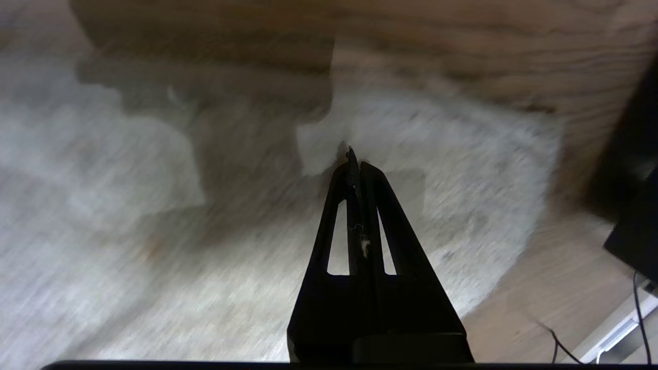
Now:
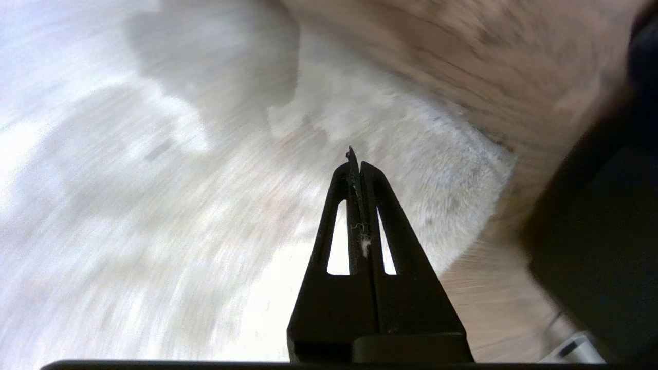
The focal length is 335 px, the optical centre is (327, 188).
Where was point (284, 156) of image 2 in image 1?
[188, 255]
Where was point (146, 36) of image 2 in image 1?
out of view
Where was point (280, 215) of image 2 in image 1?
[228, 316]
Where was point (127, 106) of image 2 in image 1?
out of view
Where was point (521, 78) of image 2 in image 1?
out of view
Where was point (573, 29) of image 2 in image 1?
out of view
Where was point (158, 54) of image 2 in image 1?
out of view
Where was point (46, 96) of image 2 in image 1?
out of view
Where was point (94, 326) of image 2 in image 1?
out of view
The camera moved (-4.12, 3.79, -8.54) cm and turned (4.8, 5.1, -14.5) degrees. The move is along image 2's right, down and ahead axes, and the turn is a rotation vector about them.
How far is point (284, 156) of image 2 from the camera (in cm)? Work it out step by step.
Match in image 1: (188, 255)
Lens distortion: small
Corrected for the turn = (188, 255) rotated by (-4.8, -5.1, 14.5) degrees = (132, 245)
Disparity in x = 132 - 284 = -152 px
Pixels from centre = 132 - 327 = -195 px
Depth = (focal length * move right - pixels from centre * move ahead) / disparity = (335 * (-4.12) - (-195) * (-8.54)) / (-152) = (-1380.2 - 1665.3) / (-152) = -3045.5 / (-152) = 20.0 cm
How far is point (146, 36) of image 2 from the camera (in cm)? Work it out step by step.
Match in image 1: out of view, so can't triangulate
Depth: about 13.5 cm
